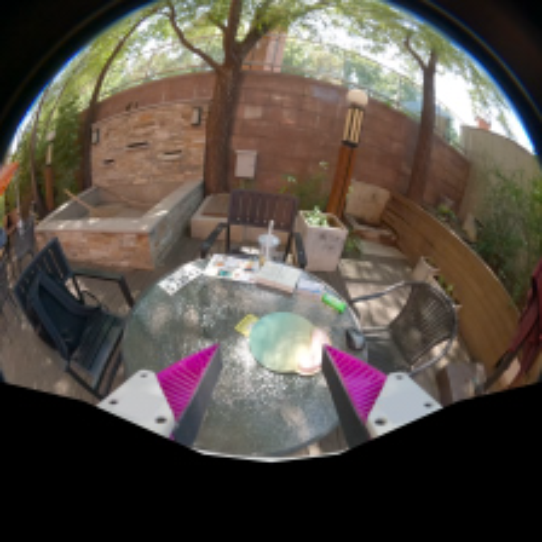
The red brick wall at (267,122) lies at roughly 2.79m from the camera.
The straight-line distance between the surface at (143,262) and the low masonry block at (117,223) is 0.50m.
The distance from the camera to the white square planter at (320,240) is 2.01m.
The low masonry block at (117,223) appears at a camera distance of 1.65m.
From the viewpoint of this photo, the surface at (143,262) is 1.81m away.
The surface at (405,204) lies at roughly 2.84m from the camera.
